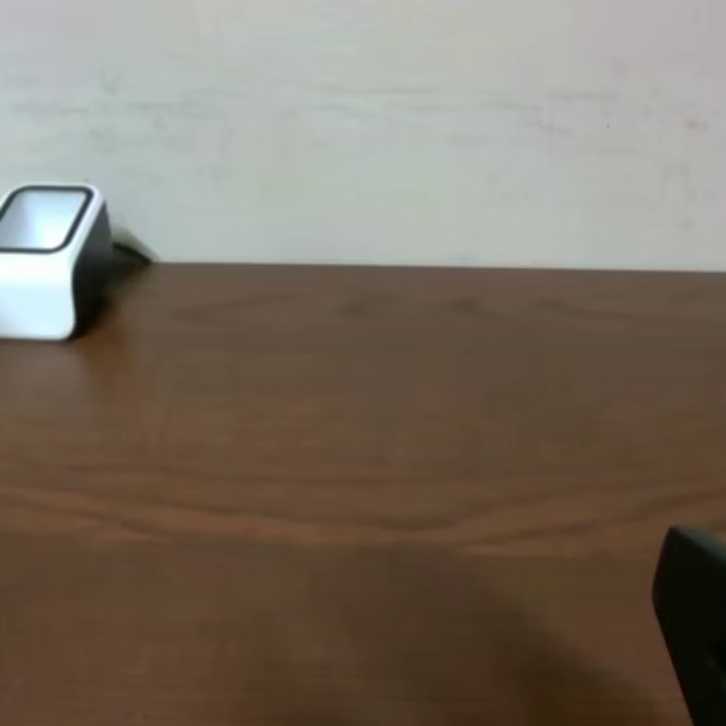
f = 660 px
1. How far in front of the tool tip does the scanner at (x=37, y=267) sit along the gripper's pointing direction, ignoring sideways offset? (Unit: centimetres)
37.9cm
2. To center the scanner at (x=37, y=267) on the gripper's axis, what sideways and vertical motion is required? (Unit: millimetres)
197mm left / 62mm down
